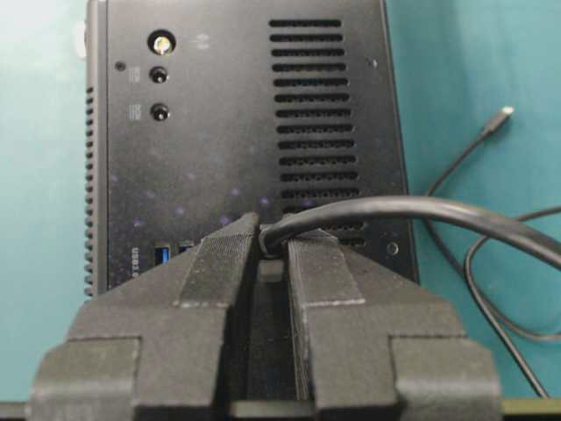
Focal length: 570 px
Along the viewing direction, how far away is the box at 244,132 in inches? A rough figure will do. 9 in
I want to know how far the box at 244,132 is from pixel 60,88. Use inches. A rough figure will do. 9 in
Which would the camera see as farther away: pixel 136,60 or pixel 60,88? pixel 60,88
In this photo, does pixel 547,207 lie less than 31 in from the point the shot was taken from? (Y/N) Y
